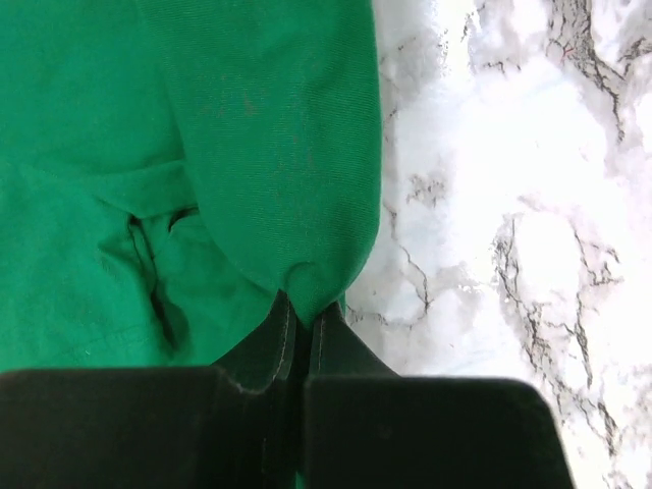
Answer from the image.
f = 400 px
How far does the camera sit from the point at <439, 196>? 17.2 centimetres
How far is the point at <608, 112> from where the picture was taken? 16.0 centimetres
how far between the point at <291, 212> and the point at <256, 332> 4.4 centimetres
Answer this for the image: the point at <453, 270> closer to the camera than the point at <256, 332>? no
